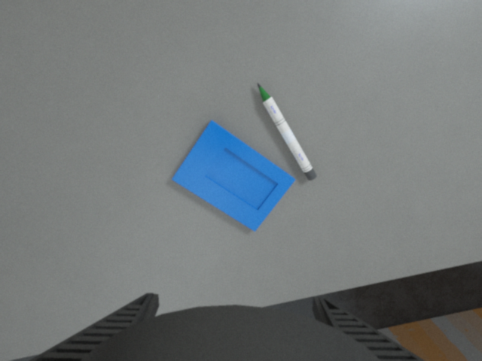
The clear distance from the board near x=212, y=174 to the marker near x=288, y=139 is 1.4cm.
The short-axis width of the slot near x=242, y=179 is 4.4cm.
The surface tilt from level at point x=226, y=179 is 0 deg.
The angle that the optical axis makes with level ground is 73 deg.
